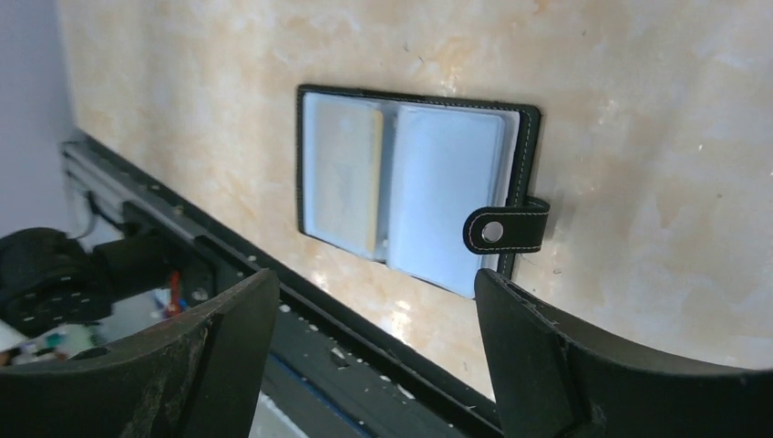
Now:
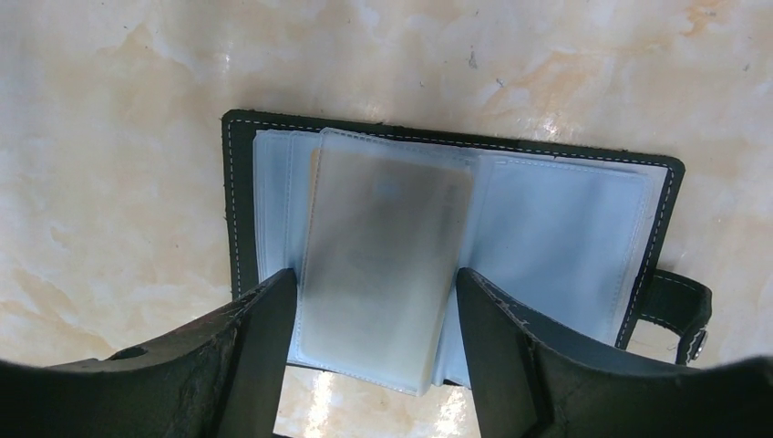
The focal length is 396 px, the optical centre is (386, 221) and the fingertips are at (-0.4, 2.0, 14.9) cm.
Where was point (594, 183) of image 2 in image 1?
[469, 125]
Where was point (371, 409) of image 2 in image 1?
[364, 281]
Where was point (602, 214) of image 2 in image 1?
[476, 147]
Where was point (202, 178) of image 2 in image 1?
[290, 123]
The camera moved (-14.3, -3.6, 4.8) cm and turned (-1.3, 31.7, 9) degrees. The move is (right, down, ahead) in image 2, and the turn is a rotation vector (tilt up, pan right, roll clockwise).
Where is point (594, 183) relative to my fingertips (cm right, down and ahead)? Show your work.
Match in image 1: (469, 125)
Lens distortion: small
Without the rotation = (469, 125) rotated by (1.3, -31.7, -9) degrees = (225, 116)
Parallax in x = 225 − 594 = -369 px
Pixels from centre = 225 − 386 = -161 px
Depth = (focal length × move right − pixels from centre × move ahead) / parallax = (396 × (-14.3) − (-161) × 4.8) / (-369) = (-5662.8 − (-772.8)) / (-369) = -4890 / (-369) = 13.3 cm
Right of the camera = (x − centre x) × depth / focal length = (594 − 386) × 13.3 / 396 = 7.0 cm
Down from the camera = (y − centre y) × depth / focal length = (183 − 221) × 13.3 / 396 = -1.3 cm
From the fingertips = (right, down, depth) − fingertips = (7.0, -1.3, 13.3) − (-0.4, 2.0, 14.9) = (7.4, -3.3, -1.6) cm
Between the fingers? no
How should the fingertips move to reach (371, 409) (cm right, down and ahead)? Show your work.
Match in image 1: (364, 281)
Lens distortion: small
Without the rotation = (364, 281) rotated by (1.3, -31.7, -9) degrees = (124, 306)
Parallax in x = 124 − 371 = -247 px
Pixels from centre = 124 − 386 = -262 px
Depth = (focal length × move right − pixels from centre × move ahead) / parallax = (396 × (-14.3) − (-262) × 4.8) / (-247) = (-5662.8 − (-1257.6)) / (-247) = -4405.2 / (-247) = 17.8 cm
Right of the camera = (x − centre x) × depth / focal length = (371 − 386) × 17.8 / 396 = -0.7 cm
Down from the camera = (y − centre y) × depth / focal length = (409 − 221) × 17.8 / 396 = 8.5 cm
From the fingertips = (right, down, depth) − fingertips = (-0.7, 8.5, 17.8) − (-0.4, 2.0, 14.9) = (-0.3, 6.5, 2.9) cm
Between the fingers? no
